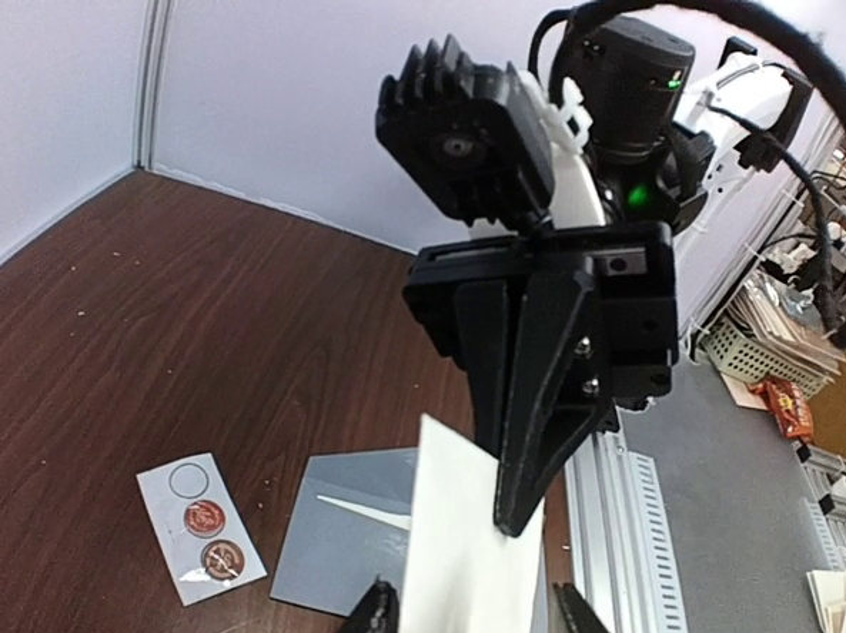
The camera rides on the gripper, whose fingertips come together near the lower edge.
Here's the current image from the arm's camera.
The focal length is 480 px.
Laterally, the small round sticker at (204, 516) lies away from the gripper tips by 201 millimeters left.
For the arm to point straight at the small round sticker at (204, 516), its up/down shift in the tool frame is 151 millimeters down.
